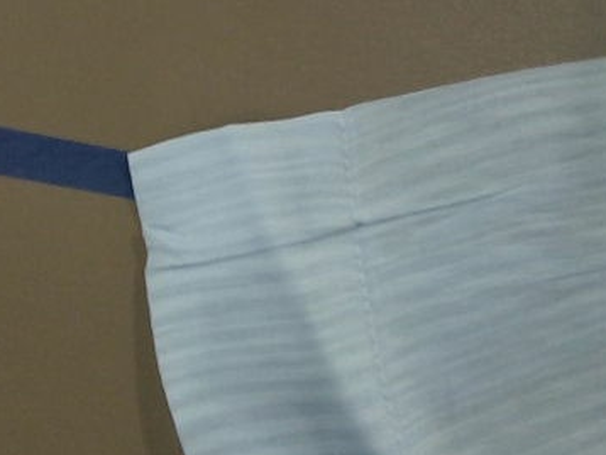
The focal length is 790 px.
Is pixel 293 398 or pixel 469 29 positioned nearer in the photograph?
pixel 293 398

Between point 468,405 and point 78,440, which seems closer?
point 78,440

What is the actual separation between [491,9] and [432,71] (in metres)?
0.023

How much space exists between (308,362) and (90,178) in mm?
61

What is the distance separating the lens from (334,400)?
0.170 meters

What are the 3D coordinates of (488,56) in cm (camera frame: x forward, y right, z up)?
(19.1, 4.4, 4.1)

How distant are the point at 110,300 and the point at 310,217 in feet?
0.154

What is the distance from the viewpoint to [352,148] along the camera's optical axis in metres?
0.179

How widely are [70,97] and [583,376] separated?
0.432 feet

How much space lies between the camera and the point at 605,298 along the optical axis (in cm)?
19.3

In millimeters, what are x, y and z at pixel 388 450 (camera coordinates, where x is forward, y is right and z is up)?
(172, 18, -48)

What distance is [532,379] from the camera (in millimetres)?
185

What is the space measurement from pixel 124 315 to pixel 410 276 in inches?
2.52

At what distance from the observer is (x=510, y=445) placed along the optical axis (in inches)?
7.17

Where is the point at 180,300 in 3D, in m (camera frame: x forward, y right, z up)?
(0.165, -0.026, -0.015)

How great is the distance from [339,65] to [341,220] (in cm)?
3.6

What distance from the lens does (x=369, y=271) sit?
177mm

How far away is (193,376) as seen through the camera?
6.45 inches

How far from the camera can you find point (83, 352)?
15.9 cm

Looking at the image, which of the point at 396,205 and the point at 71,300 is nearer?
the point at 71,300

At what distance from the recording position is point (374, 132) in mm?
181
